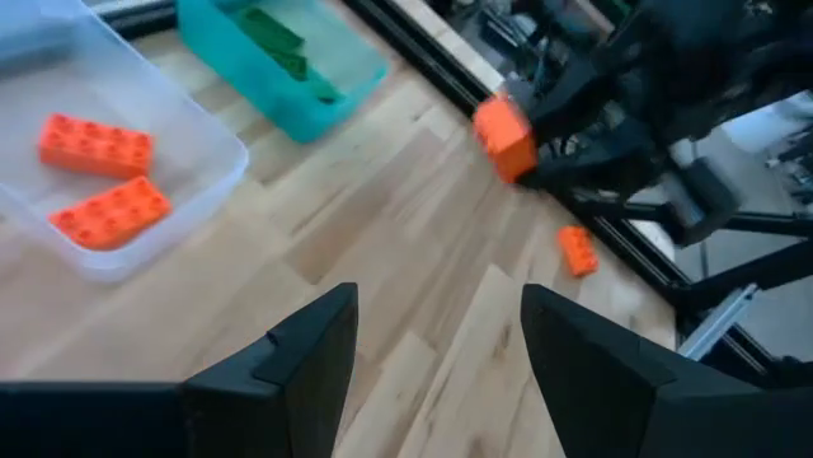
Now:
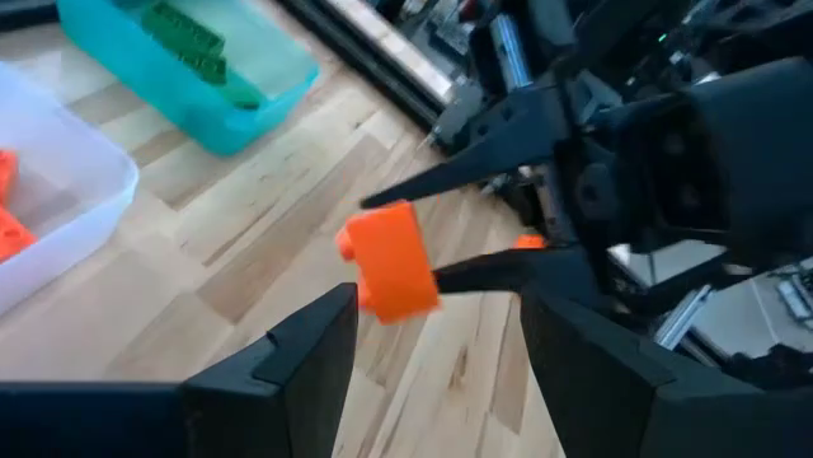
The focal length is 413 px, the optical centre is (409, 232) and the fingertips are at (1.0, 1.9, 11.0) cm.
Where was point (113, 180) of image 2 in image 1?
[227, 159]
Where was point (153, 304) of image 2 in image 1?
[249, 266]
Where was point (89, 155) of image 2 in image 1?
[210, 140]
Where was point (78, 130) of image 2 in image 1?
[201, 117]
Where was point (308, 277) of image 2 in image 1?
[372, 251]
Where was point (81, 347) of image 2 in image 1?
[198, 297]
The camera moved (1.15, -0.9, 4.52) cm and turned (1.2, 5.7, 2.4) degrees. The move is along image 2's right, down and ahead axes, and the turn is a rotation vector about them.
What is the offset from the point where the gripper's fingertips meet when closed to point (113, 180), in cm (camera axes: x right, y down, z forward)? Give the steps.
Same point in image 1: (227, 159)
Lens distortion: small
Corrected for the turn = (227, 159) rotated by (-1.2, -5.7, -2.4) degrees = (173, 173)
Parallax in x = 173 − 113 = 60 px
Pixels from centre = 173 − 409 = -236 px
Depth = (focal length × move right − pixels from centre × move ahead) ÷ parallax = (413 × 1.15 − (-236) × 4.52) ÷ 60 = (474.95 − (-1066.72)) ÷ 60 = 1541.67 ÷ 60 = 25.7 cm
Right of the camera ≈ -18.7 cm
Down from the camera ≈ -3.3 cm
Offset = (right, down, depth) − fingertips = (-18.7, -3.3, 25.7) − (1.0, 1.9, 11.0) = (-19.7, -5.2, 14.7) cm
Would the fingertips close on that exact spot? no
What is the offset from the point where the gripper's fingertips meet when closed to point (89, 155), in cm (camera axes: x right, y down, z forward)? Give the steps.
Same point in image 1: (210, 140)
Lens distortion: small
Corrected for the turn = (210, 140) rotated by (-1.2, -5.7, -2.4) degrees = (154, 154)
Parallax in x = 154 − 89 = 65 px
Pixels from centre = 154 − 409 = -255 px
Depth = (focal length × move right − pixels from centre × move ahead) ÷ parallax = (413 × 1.15 − (-255) × 4.52) ÷ 65 = (474.95 − (-1152.6)) ÷ 65 = 1627.55 ÷ 65 = 25.0 cm
Right of the camera ≈ -19.7 cm
Down from the camera ≈ -4.7 cm
Offset = (right, down, depth) − fingertips = (-19.7, -4.7, 25.0) − (1.0, 1.9, 11.0) = (-20.7, -6.6, 14.0) cm
Would the fingertips close on that exact spot? no
